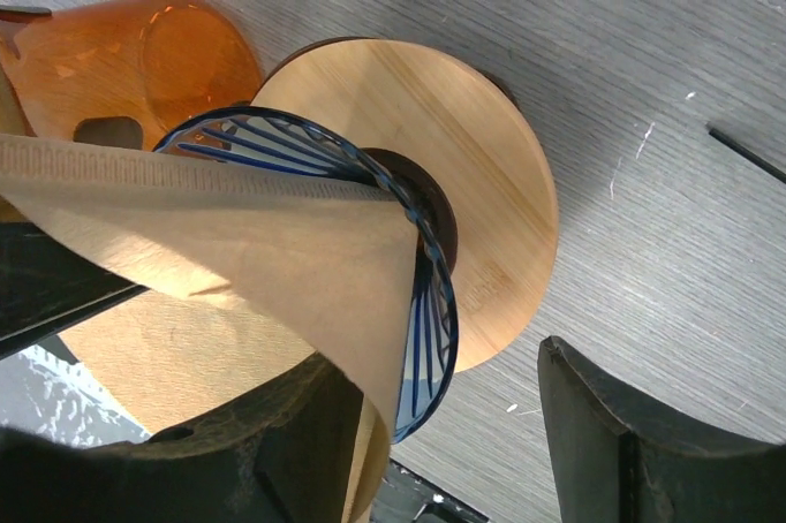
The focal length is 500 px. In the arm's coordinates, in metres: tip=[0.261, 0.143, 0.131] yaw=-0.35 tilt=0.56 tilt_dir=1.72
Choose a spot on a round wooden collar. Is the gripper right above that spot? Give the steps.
Round wooden collar: pixel (386, 91)
Where the gripper would land: (450, 342)
Offset right in the image ≈ -0.028 m
Offset up in the image ≈ 0.070 m
Image right, in the arm's axes = (cos(yaw), sin(yaw)) = (cos(-0.35), sin(-0.35)) = (0.939, -0.343)
Image up, in the arm's axes = (-sin(yaw), cos(yaw)) = (0.343, 0.939)
Move = offset right × image right + offset up × image up = -0.028 × (0.939, -0.343) + 0.070 × (0.343, 0.939) = (-0.002, 0.075) m
Goal = tip + move = (0.261, 0.143) + (-0.002, 0.075) = (0.259, 0.218) m
Distance to move = √((-0.002)² + 0.075²) = 0.075 m
Lined up (within 0.02 m)? 0.075 ≥ 0.02, so no
